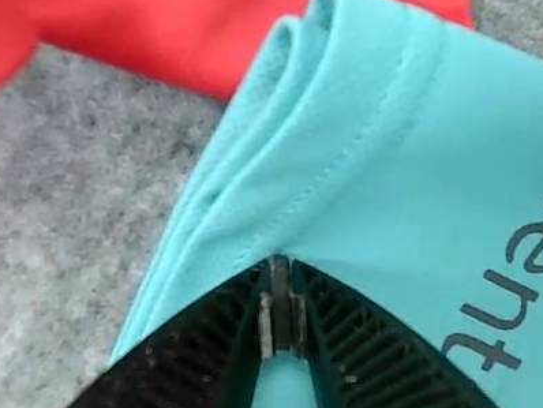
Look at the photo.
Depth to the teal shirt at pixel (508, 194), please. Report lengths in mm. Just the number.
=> 122
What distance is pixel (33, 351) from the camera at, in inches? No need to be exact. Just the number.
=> 5
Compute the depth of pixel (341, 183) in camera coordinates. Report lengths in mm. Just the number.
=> 123
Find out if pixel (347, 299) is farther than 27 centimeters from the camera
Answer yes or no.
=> No.
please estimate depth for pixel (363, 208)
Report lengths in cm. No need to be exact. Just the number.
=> 13
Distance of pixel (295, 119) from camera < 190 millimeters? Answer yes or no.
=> Yes.
